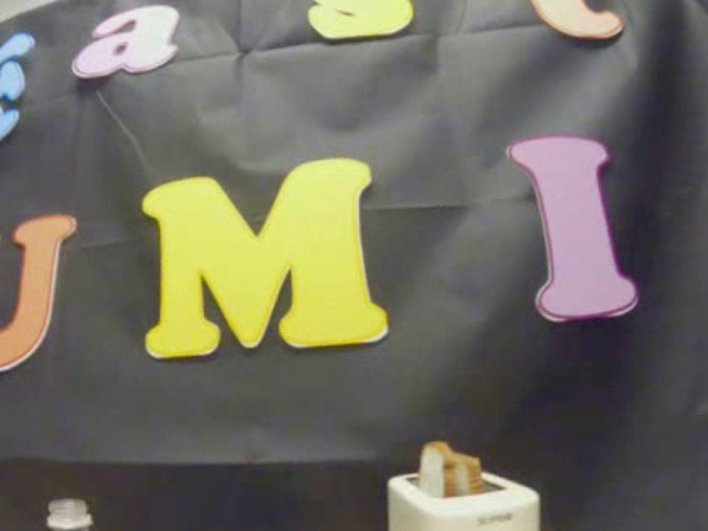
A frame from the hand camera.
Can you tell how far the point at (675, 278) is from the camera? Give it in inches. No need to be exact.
It's about 26 inches away.
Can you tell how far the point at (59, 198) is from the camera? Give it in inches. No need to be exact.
It's about 34 inches away.
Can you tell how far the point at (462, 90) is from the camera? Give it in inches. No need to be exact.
It's about 33 inches away.
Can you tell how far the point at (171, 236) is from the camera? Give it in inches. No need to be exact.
It's about 32 inches away.
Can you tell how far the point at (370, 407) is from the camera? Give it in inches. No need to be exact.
It's about 27 inches away.
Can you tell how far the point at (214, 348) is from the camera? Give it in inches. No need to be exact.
It's about 29 inches away.
